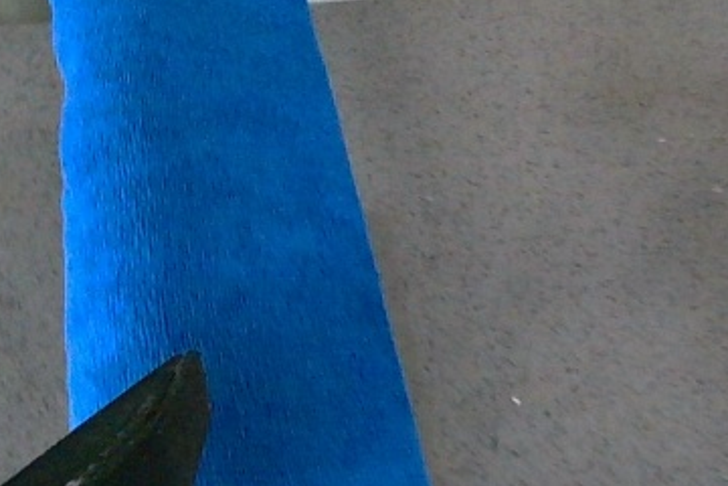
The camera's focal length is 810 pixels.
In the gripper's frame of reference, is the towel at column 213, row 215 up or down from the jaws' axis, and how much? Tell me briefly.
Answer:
Shift 0.064 metres down.
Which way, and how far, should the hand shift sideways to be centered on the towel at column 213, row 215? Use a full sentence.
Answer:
The side-to-side move that centers the gripper on the towel at column 213, row 215 is 0.088 metres to the left.
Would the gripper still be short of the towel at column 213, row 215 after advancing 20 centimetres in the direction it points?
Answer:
no
